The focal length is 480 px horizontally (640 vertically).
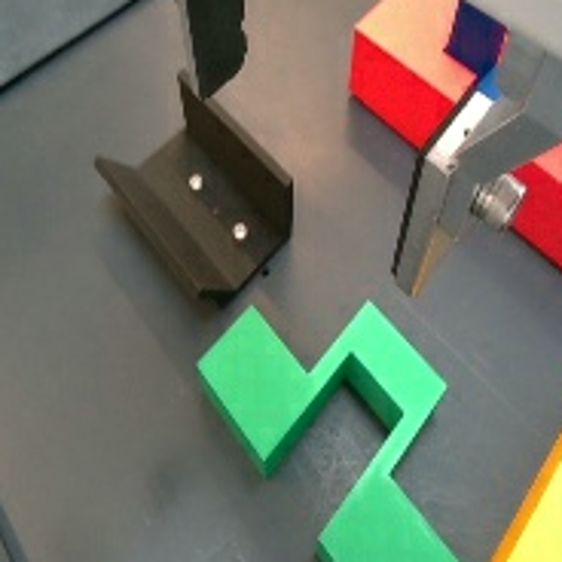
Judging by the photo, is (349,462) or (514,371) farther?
(514,371)

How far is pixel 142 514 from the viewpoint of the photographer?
28.2cm

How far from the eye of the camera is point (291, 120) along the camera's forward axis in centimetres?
40.9

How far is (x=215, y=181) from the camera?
0.374 metres

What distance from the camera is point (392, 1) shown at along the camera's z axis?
0.389 m

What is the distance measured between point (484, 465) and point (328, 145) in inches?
8.56

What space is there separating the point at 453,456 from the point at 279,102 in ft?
0.848

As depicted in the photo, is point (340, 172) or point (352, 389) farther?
point (340, 172)

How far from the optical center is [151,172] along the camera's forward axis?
1.240 ft

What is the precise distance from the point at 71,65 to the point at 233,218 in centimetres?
21.4

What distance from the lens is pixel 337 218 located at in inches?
14.43

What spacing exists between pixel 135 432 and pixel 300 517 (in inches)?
4.31

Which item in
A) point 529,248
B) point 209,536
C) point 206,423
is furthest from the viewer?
point 529,248

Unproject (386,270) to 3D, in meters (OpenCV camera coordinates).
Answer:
(0.077, -0.006, 0.348)

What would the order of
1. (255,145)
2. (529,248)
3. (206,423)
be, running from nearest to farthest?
(206,423) → (255,145) → (529,248)

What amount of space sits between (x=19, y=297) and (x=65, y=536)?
13.5 centimetres

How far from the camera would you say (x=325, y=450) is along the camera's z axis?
0.296 meters

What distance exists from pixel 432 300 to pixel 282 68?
215mm

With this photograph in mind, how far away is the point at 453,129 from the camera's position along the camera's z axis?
111 millimetres

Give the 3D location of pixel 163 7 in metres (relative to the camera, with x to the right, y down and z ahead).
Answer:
(-0.119, -0.209, 0.475)

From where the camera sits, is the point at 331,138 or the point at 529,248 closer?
the point at 529,248

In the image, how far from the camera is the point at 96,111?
416 mm

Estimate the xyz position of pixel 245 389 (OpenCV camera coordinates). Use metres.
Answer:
(-0.020, 0.047, 0.281)
